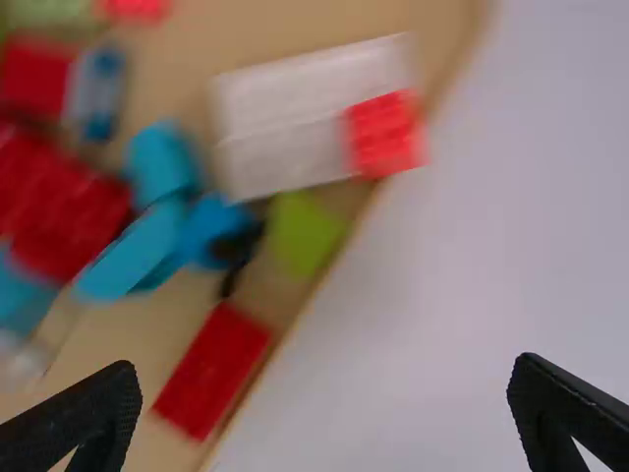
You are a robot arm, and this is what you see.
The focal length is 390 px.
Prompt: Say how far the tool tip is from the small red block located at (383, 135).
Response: ~120 millimeters

